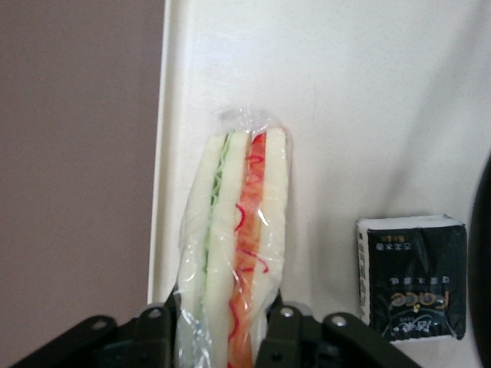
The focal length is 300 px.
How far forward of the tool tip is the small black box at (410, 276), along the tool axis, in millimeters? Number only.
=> 8
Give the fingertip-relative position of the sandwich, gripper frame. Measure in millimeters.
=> 4 to the right / 33 up / 22 back
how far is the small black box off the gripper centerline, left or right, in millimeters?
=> 99 to the right
